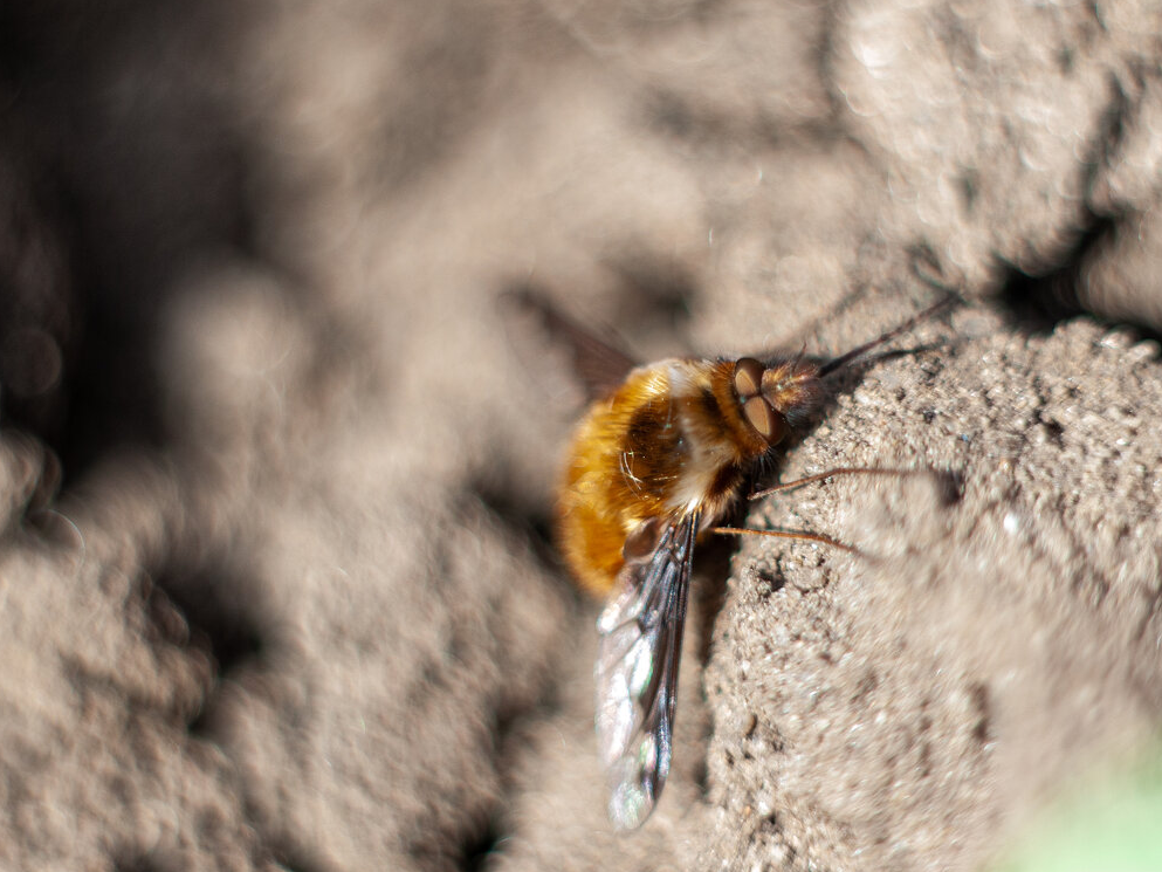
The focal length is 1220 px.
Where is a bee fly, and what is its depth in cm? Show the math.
Location: (662, 513)
Endpoints: (612, 821), (705, 362)
Size in pixels = √((705 − 612)² + (821 − 362)²) = 468 px
True size ≈ 1.6 cm
Distance from the camera = focal length × true size ÷ size in pixels = 1220 × 1.6 ÷ 468 = 4.2 cm
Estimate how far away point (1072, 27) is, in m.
0.041
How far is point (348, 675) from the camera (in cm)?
4.5
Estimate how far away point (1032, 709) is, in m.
0.033
